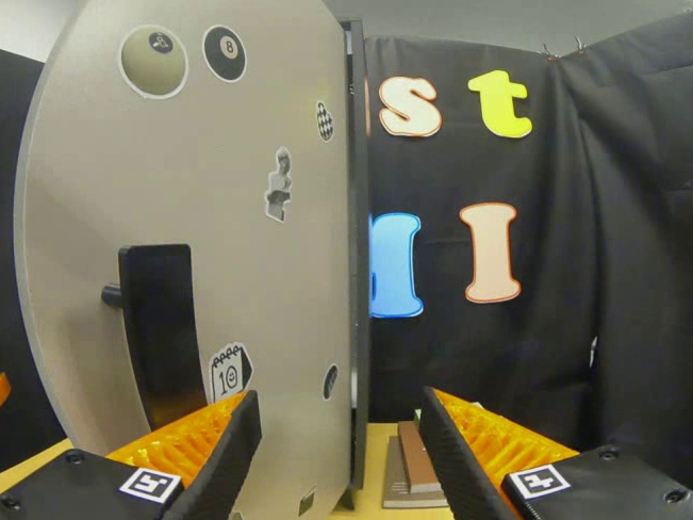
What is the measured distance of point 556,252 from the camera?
0.799m

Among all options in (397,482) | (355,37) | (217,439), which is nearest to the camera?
(217,439)

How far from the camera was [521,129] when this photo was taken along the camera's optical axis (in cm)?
84.3

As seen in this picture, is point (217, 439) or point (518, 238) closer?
point (217, 439)

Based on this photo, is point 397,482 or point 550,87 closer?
point 397,482

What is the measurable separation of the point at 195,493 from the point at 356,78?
454mm

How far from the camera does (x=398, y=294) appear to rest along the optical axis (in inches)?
32.40

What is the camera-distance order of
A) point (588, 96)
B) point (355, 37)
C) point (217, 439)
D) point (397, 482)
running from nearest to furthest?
point (217, 439), point (355, 37), point (397, 482), point (588, 96)

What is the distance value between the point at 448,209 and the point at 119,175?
31.94 inches

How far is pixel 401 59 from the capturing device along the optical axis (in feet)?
2.854

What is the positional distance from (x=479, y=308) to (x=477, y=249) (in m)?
0.174

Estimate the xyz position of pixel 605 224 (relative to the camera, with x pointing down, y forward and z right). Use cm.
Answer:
(-10.1, 68.8, 67.0)

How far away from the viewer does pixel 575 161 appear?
0.773 meters

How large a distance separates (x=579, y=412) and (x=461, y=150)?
896 millimetres

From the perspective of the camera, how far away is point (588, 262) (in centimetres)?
73.2

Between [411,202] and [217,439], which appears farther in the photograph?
[411,202]

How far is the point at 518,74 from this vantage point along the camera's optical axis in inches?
33.44

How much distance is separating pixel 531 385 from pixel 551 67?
115.9 centimetres

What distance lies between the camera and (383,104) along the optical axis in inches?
33.36

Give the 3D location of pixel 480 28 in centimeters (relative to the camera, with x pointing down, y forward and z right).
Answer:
(-93.1, 87.1, 48.8)

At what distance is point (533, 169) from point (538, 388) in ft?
2.305

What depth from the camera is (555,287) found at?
79.6 cm

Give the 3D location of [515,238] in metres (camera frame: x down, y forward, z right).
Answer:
(-0.065, 0.833, 0.456)
